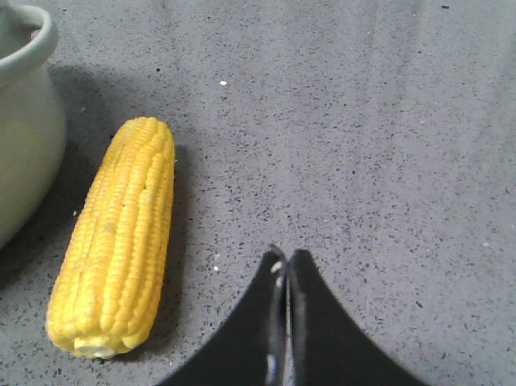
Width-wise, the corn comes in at 5.0 cm.
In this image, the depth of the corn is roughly 22.6 cm.
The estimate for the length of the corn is 15.2 cm.
